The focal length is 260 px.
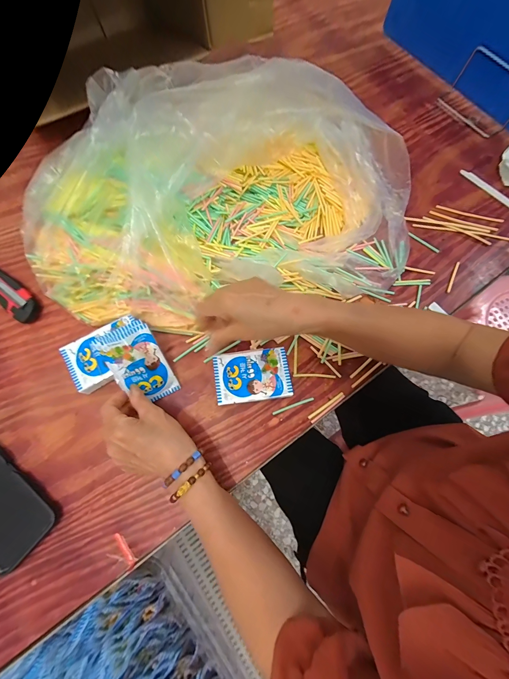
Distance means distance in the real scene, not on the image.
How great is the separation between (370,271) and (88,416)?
1.571ft

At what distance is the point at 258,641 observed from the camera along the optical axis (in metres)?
0.246

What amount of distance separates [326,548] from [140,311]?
1.390 ft

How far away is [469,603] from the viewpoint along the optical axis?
0.580ft

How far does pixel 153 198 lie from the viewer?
330mm

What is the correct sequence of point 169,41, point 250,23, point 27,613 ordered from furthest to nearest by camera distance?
point 169,41 > point 250,23 > point 27,613

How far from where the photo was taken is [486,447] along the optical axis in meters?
0.237

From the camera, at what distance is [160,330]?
1.300 feet

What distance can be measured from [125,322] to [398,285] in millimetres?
438

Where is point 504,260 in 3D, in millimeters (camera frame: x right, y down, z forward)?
(450, -142, 475)

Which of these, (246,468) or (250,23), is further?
(250,23)

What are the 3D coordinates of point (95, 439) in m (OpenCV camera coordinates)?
(-0.214, 0.134, 0.356)

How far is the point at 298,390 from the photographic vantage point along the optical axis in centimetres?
38.5

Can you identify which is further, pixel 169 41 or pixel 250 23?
pixel 169 41

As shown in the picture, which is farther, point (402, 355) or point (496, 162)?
point (496, 162)

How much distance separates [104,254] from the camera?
378 millimetres

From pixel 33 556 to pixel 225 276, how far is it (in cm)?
43.3

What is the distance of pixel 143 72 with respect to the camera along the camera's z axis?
0.349 m

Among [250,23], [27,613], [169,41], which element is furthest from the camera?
[169,41]

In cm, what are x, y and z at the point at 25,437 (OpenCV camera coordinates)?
(-30.3, 12.9, 35.0)

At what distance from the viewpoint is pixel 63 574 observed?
31.3 cm

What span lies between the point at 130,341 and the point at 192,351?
8.8 centimetres

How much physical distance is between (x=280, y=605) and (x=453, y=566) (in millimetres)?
162
